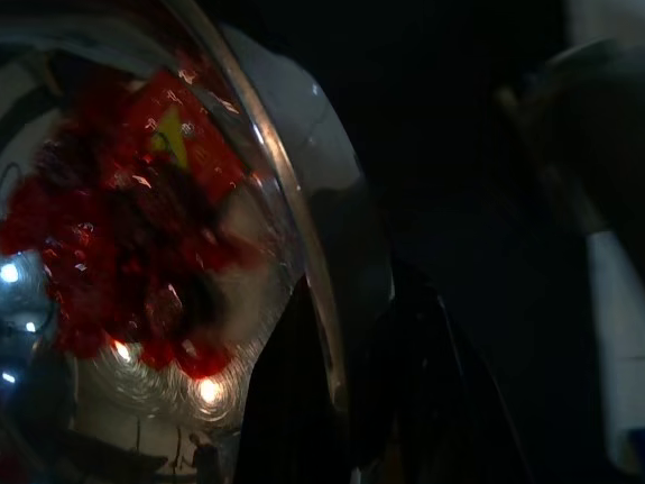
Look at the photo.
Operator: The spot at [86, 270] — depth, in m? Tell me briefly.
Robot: From where the picture was taken, the spot at [86, 270] is about 0.151 m away.
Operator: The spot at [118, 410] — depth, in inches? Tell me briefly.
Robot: The distance between the lens and the spot at [118, 410] is 6.7 in.
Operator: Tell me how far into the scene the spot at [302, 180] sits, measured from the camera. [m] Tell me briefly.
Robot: The estimated depth of the spot at [302, 180] from the camera is 0.064 m.
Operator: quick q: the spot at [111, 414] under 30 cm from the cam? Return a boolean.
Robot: True
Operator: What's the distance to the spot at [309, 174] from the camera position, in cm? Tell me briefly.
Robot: The spot at [309, 174] lies at roughly 6.5 cm from the camera.
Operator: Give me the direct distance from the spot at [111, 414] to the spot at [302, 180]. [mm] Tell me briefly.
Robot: The real-world distance between the spot at [111, 414] and the spot at [302, 180] is approximately 148 mm.
